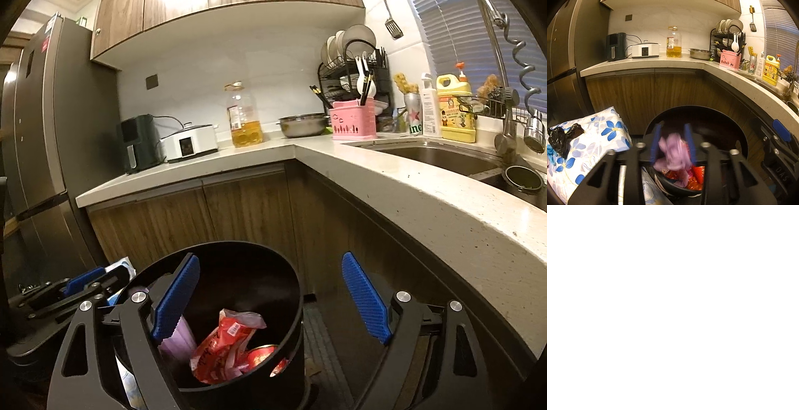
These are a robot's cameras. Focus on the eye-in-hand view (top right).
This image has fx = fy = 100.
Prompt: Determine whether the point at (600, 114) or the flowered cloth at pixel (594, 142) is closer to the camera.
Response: The flowered cloth at pixel (594, 142).

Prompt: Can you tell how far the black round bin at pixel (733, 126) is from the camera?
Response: 21.8 cm.

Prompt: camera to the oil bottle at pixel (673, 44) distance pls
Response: 83.3 cm.

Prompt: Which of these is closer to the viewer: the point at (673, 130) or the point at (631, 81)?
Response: The point at (673, 130).

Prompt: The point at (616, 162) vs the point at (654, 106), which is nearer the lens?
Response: The point at (616, 162).

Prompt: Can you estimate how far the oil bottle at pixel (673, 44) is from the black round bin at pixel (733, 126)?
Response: 89.8 cm.

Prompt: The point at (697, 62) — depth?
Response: 61.7 cm.

